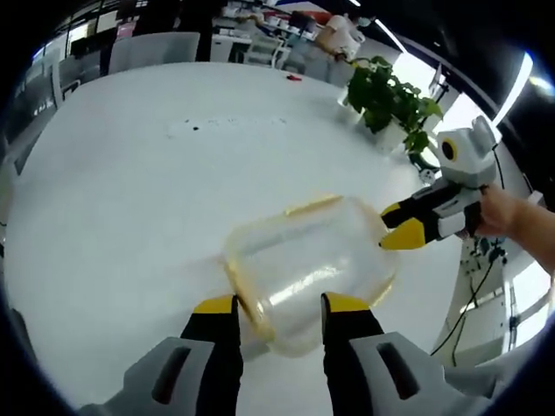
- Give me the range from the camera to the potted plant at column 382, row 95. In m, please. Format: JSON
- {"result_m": 0.408}
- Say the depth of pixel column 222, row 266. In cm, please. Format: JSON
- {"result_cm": 18.5}
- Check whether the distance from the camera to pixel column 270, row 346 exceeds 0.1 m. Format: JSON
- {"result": true}
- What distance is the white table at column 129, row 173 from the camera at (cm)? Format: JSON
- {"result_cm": 20.1}
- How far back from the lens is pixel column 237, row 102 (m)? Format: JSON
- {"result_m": 0.398}
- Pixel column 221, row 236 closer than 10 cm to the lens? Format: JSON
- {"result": false}
